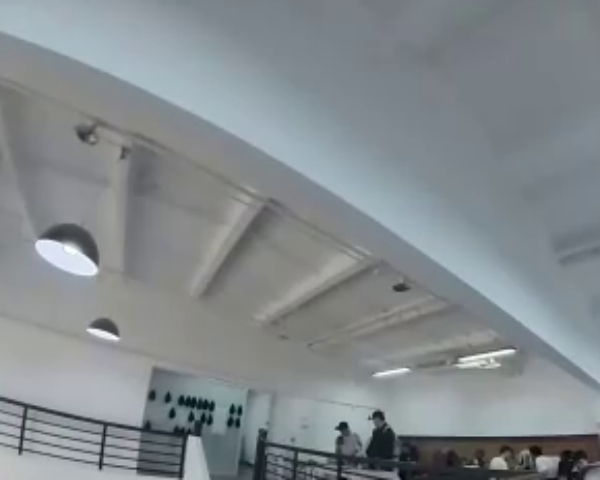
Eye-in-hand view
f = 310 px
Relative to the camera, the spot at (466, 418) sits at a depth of 468.0 cm.
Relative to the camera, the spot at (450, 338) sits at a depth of 527.1 cm.
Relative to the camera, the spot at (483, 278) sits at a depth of 170.0 cm.
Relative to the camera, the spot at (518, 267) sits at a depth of 204.6 cm.
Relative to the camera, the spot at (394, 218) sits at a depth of 147.9 cm.
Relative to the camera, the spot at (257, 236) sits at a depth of 471.4 cm.
